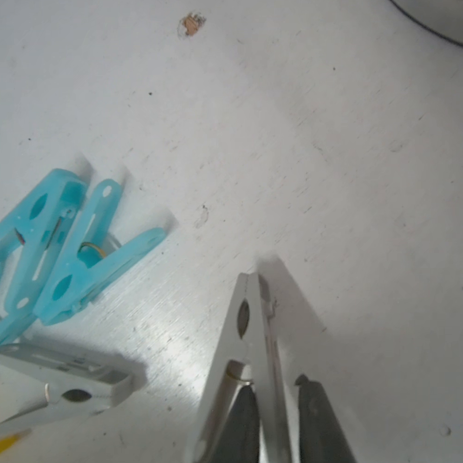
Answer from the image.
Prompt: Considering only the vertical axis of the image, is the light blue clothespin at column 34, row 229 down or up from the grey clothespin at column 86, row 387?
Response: up

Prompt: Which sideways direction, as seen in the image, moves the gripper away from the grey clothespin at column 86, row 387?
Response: right

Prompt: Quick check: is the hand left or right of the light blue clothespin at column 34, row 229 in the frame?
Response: right

